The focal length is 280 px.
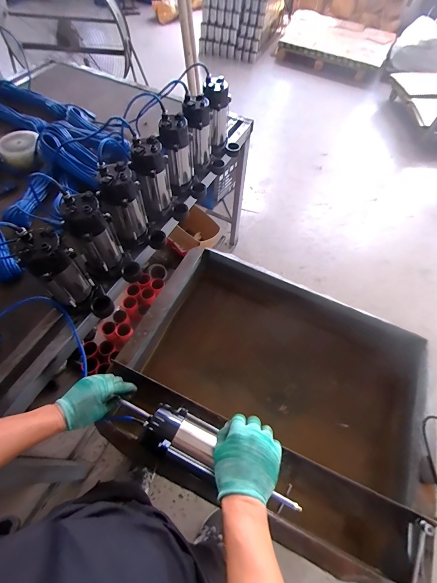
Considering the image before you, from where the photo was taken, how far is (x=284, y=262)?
6.283 ft

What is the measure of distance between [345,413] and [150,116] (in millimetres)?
1340

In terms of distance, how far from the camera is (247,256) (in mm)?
1901

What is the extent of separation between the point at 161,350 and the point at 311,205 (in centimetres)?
165.6

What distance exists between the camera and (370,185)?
2.226 metres

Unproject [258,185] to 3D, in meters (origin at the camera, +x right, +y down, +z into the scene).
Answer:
(0.291, -0.776, 2.062)

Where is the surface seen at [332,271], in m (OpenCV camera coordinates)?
(0.774, -0.135, 1.911)

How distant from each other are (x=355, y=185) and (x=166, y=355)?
2.065 meters

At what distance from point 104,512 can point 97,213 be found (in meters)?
0.560

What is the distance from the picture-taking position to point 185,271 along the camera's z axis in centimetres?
86.3

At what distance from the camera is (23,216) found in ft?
2.730

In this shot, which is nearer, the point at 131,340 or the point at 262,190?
the point at 131,340

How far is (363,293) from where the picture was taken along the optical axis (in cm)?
183.1

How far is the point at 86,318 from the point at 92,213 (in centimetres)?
27.9

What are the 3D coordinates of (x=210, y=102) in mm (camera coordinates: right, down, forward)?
(-26, -592, 889)

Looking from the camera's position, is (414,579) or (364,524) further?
(364,524)

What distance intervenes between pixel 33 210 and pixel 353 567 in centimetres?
119.9

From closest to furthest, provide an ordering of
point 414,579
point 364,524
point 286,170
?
point 414,579 → point 364,524 → point 286,170

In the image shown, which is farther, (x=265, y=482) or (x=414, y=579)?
(x=414, y=579)

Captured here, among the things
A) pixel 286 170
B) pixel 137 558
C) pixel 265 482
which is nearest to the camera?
pixel 137 558

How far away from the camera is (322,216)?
6.797ft

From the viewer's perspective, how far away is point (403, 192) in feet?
7.221

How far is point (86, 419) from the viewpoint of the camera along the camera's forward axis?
562mm
